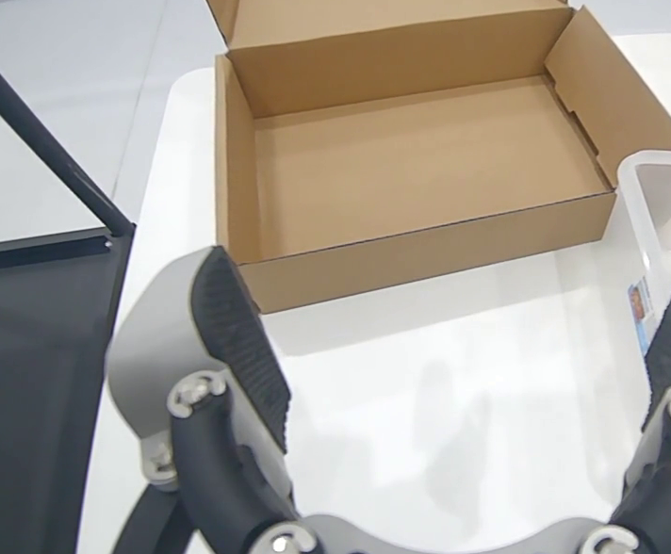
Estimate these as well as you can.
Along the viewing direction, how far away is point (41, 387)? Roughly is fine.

About 0.44 m.

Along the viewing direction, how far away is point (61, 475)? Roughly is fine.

About 0.39 m.

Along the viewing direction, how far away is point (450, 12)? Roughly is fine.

About 0.40 m.

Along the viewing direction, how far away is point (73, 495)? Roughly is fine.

About 0.38 m.

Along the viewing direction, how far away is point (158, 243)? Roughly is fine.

About 0.38 m.

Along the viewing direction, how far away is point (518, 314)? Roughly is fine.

About 0.30 m.

